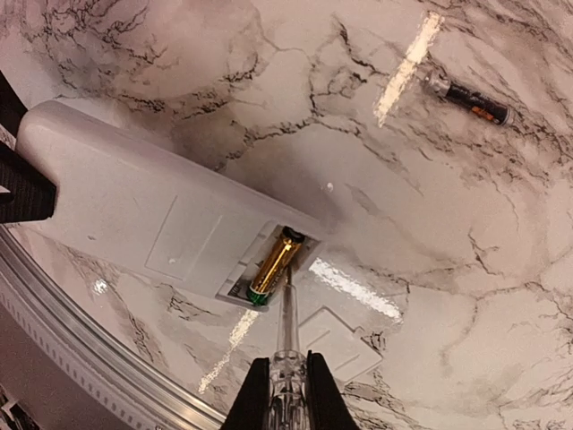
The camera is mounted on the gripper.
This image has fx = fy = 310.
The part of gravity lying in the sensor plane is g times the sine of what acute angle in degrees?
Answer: 20 degrees
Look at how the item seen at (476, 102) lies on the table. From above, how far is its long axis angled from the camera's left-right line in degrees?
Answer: 18 degrees
